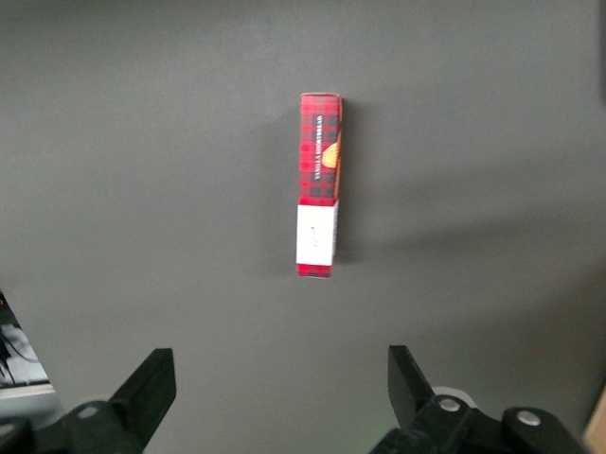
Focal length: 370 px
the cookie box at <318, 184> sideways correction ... 3 cm to the right
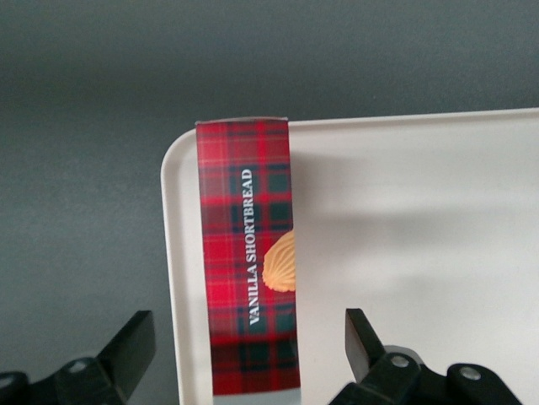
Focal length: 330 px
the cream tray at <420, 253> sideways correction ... 13 cm to the right
